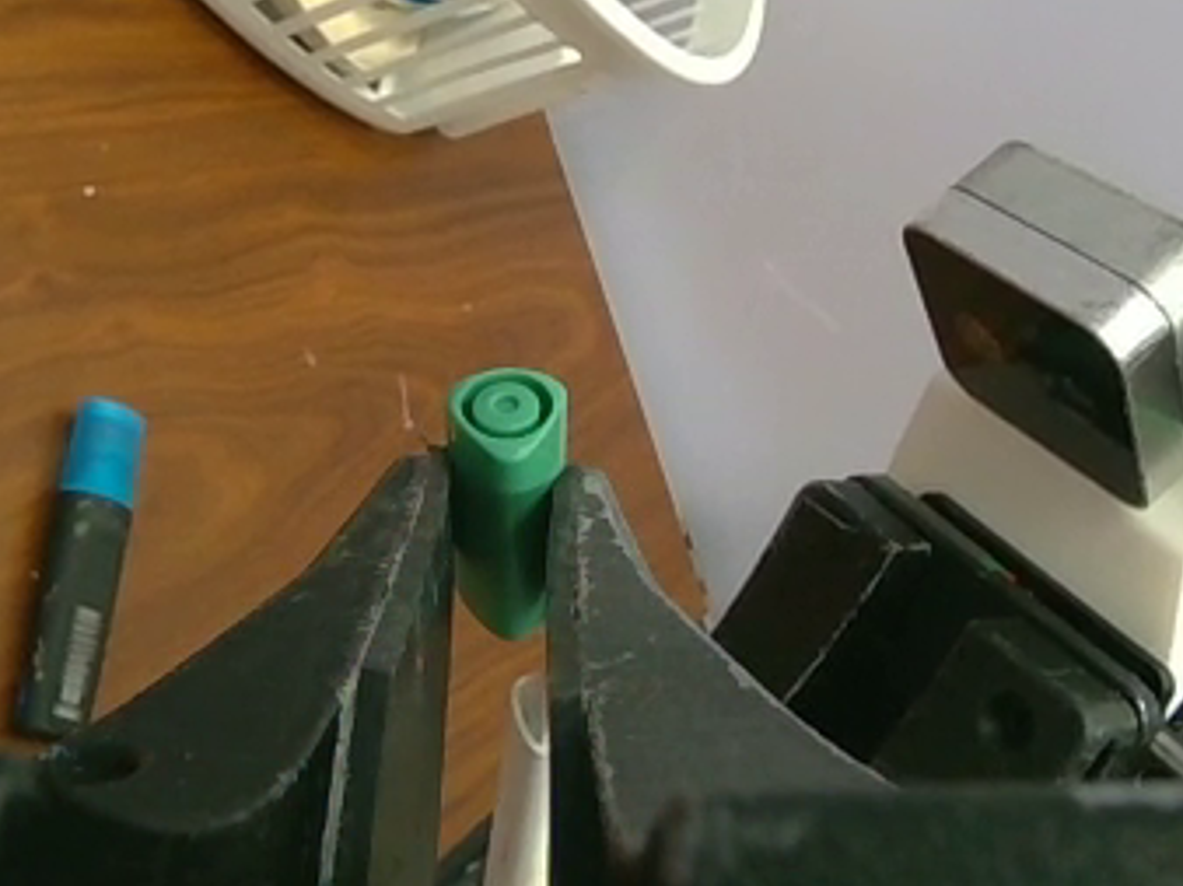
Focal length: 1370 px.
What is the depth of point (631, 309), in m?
0.878
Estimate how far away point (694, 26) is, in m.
0.683
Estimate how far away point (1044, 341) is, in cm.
18.8
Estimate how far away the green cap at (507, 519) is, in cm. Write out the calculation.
Actual size ≈ 2.8 cm
Edges: (507, 369), (507, 635)
Apparent size = 635 - 369 = 266 px
Depth = focal length * actual size / apparent size = 1370 * 2.8 / 266 = 14.4 cm
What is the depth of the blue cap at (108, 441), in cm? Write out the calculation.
Actual size ≈ 3.1 cm
Edges: (95, 497), (118, 405)
Apparent size = sqrt((118 - 95)^2 + (497 - 405)^2) = 95 px
Depth = focal length * actual size / apparent size = 1370 * 3.1 / 95 = 44.7 cm
